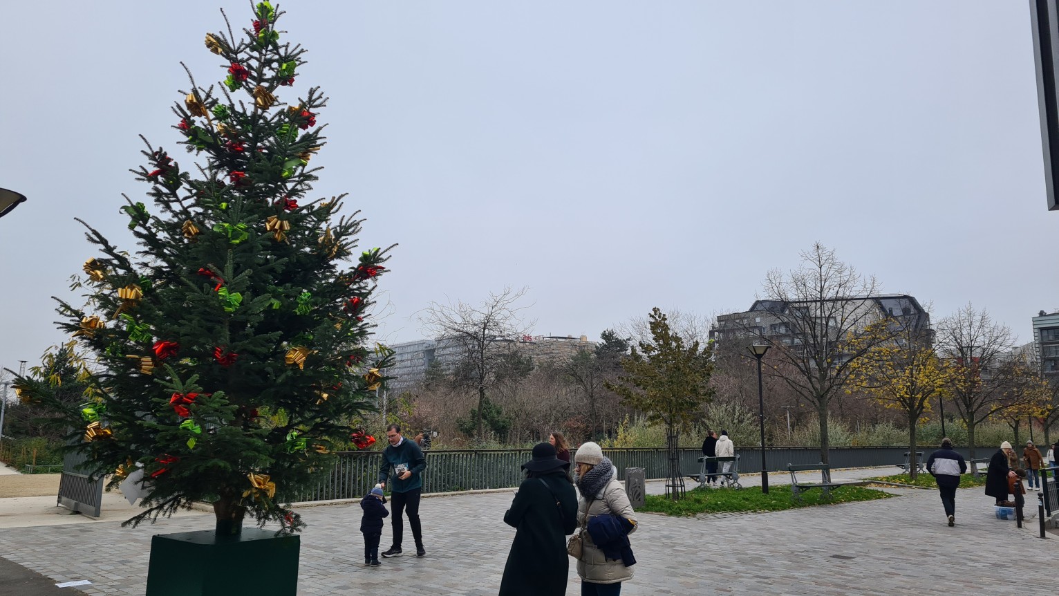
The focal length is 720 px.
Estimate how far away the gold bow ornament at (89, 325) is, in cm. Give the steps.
Edges: (78, 326), (105, 326)
Actual span ≈ 22.1 cm
Span in pixels = 105 − 78 = 27 px
Depth = focal length × actual span / span in pixels = 720 × 22.1 / 27 = 589.3 cm
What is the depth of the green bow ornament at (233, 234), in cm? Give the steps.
Edges: (212, 229), (248, 230)
Actual span ≈ 29.7 cm
Span in pixels = √((248 − 212)² + (230 − 229)²) = 36 px
Depth = focal length × actual span / span in pixels = 720 × 29.7 / 36 = 594.0 cm
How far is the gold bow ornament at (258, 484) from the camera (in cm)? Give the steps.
Edges: (244, 492), (275, 492)
Actual span ≈ 25.5 cm
Span in pixels = 275 − 244 = 31 px
Depth = focal length × actual span / span in pixels = 720 × 25.5 / 31 = 592.3 cm
